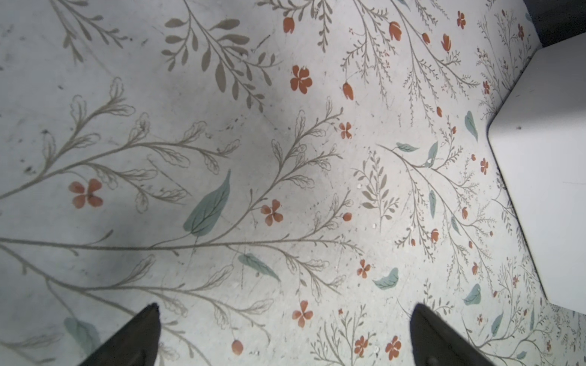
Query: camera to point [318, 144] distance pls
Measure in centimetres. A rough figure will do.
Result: Seen from the camera, point [318, 144] lies at a depth of 16 cm.
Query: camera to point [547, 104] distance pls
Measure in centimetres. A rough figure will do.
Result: Seen from the camera, point [547, 104] lies at a depth of 25 cm.
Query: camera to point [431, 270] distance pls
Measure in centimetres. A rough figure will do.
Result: Seen from the camera, point [431, 270] lies at a depth of 23 cm.
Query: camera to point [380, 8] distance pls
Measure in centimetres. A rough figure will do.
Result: Seen from the camera, point [380, 8] lies at a depth of 20 cm.
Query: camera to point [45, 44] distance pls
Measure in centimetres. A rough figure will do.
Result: Seen from the camera, point [45, 44] lies at a depth of 10 cm.
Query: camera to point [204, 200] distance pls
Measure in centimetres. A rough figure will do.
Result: Seen from the camera, point [204, 200] lies at a depth of 13 cm.
